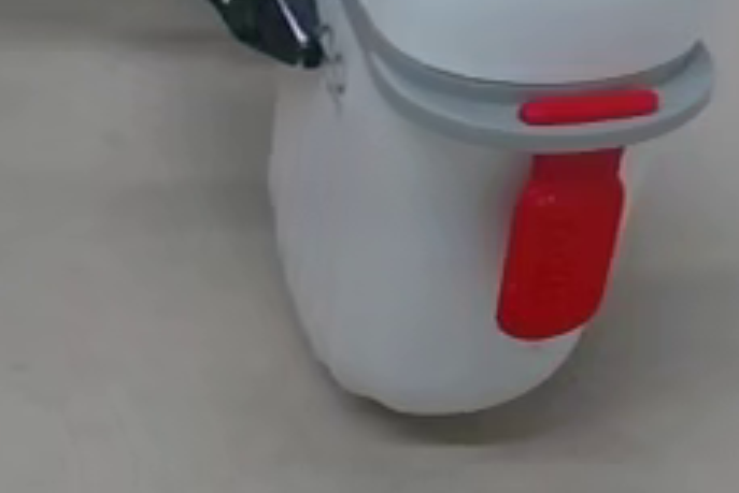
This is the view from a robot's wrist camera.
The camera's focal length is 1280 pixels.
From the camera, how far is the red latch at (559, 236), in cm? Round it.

It's 16 centimetres away.

